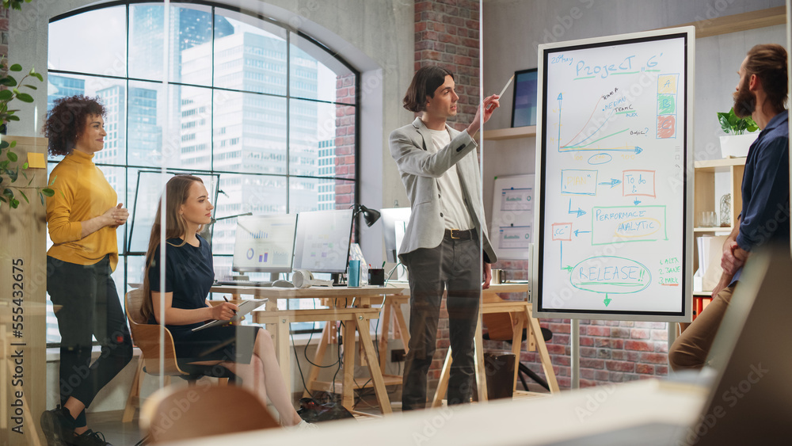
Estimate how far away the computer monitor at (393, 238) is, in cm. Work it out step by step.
Edge pixels: (395, 208), (395, 262)
Real span ≈ 28.3 cm
Apparent span = 262 − 208 = 54 px
Focal length ≈ 680 px
Distance from the camera = focal length × real span / apparent span = 680 × 28.3 / 54 = 356.4 cm
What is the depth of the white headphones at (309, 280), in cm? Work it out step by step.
Edge pixels: (292, 279), (332, 279)
Real span ≈ 20.4 cm
Apparent span = 332 − 292 = 40 px
Distance from the camera = focal length × real span / apparent span = 680 × 20.4 / 40 = 346.8 cm
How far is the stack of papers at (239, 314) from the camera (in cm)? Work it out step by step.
Edge pixels: (191, 330), (268, 299)
Real span ≈ 38.9 cm
Apparent span = √((268 − 191)² + (330 − 299)²) = 83 px
Distance from the camera = focal length × real span / apparent span = 680 × 38.9 / 83 = 318.7 cm
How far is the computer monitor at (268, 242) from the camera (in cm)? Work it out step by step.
Edge pixels: (234, 242), (294, 242)
Real span ≈ 28.9 cm
Apparent span = 294 − 234 = 60 px
Distance from the camera = focal length × real span / apparent span = 680 × 28.9 / 60 = 327.5 cm
